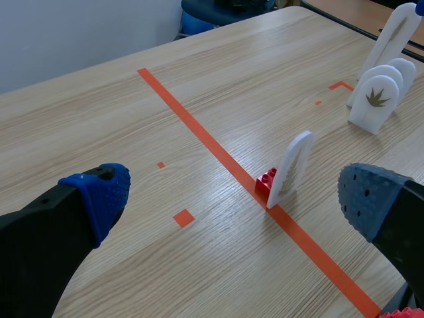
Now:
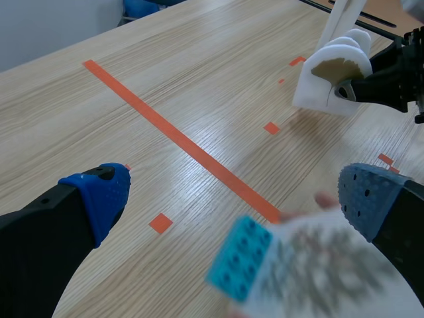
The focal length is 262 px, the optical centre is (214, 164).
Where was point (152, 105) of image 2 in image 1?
[192, 112]
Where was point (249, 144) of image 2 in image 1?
[277, 157]
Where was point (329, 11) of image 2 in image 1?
[376, 39]
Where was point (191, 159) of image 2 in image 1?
[220, 165]
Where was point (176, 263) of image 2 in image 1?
[192, 256]
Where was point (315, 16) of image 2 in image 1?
[362, 43]
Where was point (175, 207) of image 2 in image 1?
[199, 206]
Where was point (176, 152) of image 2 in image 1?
[208, 156]
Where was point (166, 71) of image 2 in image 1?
[209, 84]
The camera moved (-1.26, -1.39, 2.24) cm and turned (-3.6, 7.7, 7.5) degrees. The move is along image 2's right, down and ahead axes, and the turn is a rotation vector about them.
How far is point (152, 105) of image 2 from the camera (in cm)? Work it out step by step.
Same point in image 1: (192, 112)
Lens distortion: small
Corrected for the turn = (192, 112) rotated by (3.6, -7.7, -7.5) degrees = (147, 99)
Shift in y = 99 - 105 = -6 px, too small to triangulate
Estimated depth: about 41.4 cm
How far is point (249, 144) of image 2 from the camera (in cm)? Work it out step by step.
Same point in image 1: (277, 157)
Lens distortion: small
Corrected for the turn = (277, 157) rotated by (3.6, -7.7, -7.5) degrees = (239, 135)
Shift in x = 239 - 249 = -10 px
Pixels from centre = 239 - 214 = 25 px
Depth = (focal length * move right - pixels from centre * move ahead) / shift = (262 * (-1.26) - 25 * 2.24) / (-10) = (-330.12 - 56) / (-10) = -386.12 / (-10) = 38.6 cm
